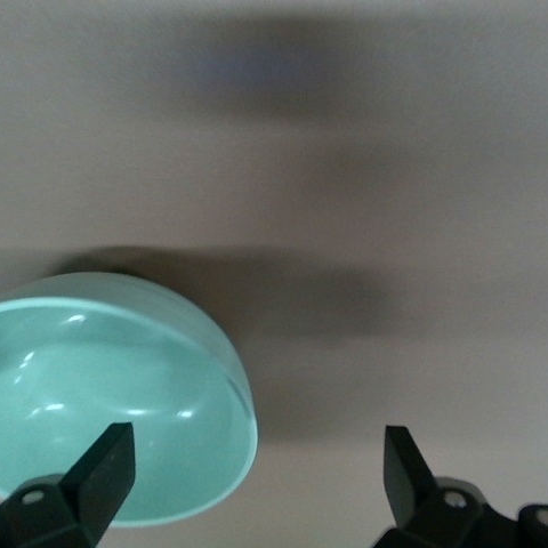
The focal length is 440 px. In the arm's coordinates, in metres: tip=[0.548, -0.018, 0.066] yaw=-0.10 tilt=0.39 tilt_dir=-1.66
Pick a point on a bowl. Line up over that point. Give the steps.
Bowl: at (73, 354)
Going straight down, the gripper lands at: (269, 322)
Offset right in the picture ≈ -0.099 m
Offset up in the picture ≈ -0.012 m
Picture right, in the arm's axes = (cos(yaw), sin(yaw)) = (cos(-0.10), sin(-0.10)) = (0.995, -0.100)
Picture up, in the arm's axes = (-sin(yaw), cos(yaw)) = (0.100, 0.995)
Move = offset right · picture right + offset up · picture up = -0.099 · (0.995, -0.100) + (-0.012) · (0.100, 0.995) = (-0.100, -0.002) m
Target = tip + move = (0.548, -0.018) + (-0.100, -0.002) = (0.448, -0.020) m
Length of the move = √((-0.100)² + (-0.002)²) = 0.100 m
Lined up already (within 0.02 m)? 0.100 ≥ 0.02, so no
